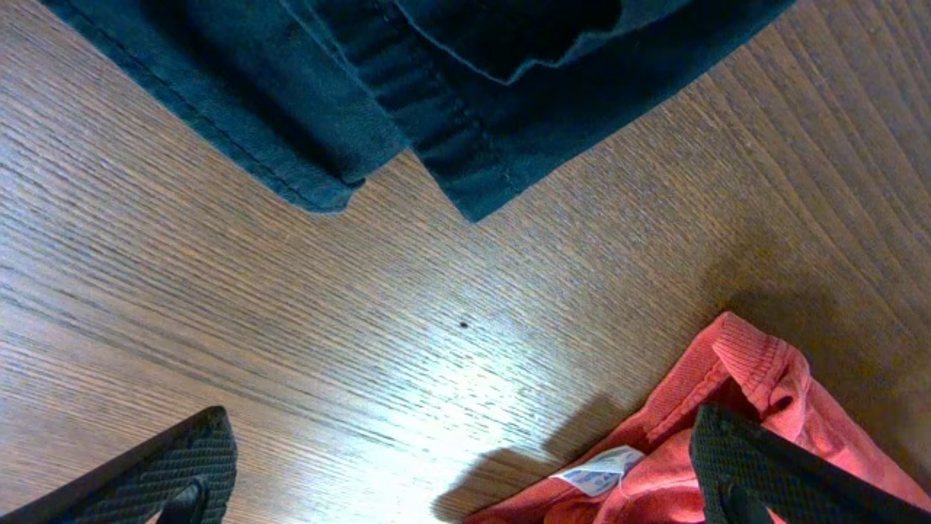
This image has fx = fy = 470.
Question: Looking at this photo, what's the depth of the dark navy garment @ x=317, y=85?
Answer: 9 cm from the camera.

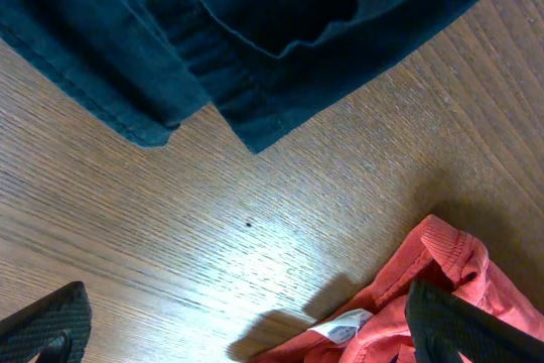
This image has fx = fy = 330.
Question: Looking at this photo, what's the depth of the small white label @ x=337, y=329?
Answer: 20 cm from the camera.

